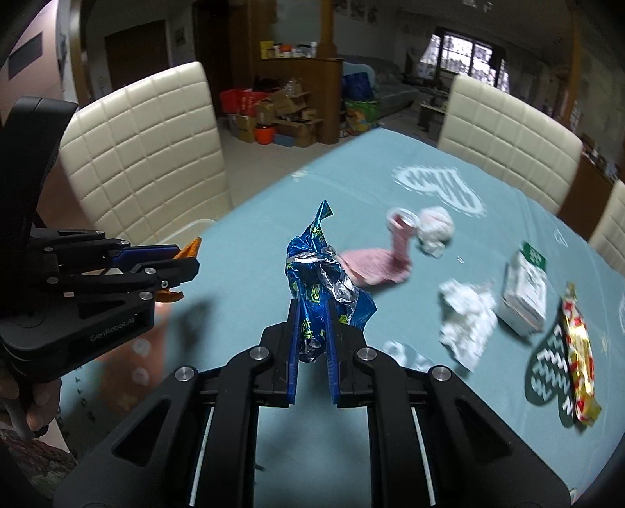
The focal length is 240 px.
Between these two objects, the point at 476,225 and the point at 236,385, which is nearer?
the point at 236,385

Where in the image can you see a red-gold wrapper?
(580, 364)

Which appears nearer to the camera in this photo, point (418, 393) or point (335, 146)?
point (418, 393)

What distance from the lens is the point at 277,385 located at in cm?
6.5

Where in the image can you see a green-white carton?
[525,289]

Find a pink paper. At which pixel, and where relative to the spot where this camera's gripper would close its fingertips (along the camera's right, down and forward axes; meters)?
(375,266), offset (0.061, -0.022, 0.100)

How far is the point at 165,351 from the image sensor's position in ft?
0.557

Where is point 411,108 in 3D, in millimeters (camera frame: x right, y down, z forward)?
(1764, -2525, 3485)

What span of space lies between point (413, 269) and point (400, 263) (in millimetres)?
22

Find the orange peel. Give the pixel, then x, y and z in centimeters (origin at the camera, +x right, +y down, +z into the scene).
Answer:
[190, 248], at (-9.4, -0.2, 16.9)

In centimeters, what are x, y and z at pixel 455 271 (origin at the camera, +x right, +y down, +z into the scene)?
(15.9, 2.3, 23.3)

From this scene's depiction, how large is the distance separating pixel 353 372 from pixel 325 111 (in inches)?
90.94

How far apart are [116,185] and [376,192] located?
532mm

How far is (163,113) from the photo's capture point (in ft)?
1.316

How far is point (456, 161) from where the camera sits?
16.81 inches

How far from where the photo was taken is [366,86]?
2.146 m

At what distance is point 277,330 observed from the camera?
0.305 feet

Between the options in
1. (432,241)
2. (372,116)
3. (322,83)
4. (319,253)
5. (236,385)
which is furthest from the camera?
(372,116)

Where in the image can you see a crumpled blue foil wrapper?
[316, 270]

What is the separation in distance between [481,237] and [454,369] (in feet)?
0.640

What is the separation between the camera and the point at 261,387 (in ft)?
0.210

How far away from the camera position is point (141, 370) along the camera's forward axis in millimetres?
153
